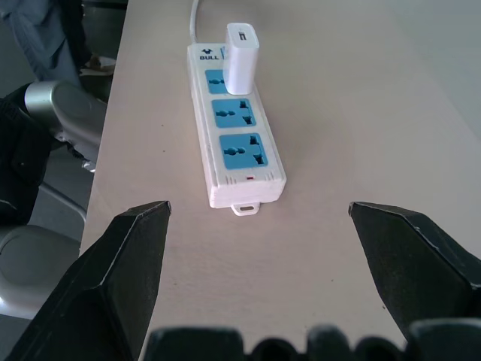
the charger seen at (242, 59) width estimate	0.024 m
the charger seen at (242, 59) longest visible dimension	0.057 m
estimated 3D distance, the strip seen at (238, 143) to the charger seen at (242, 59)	0.068 m
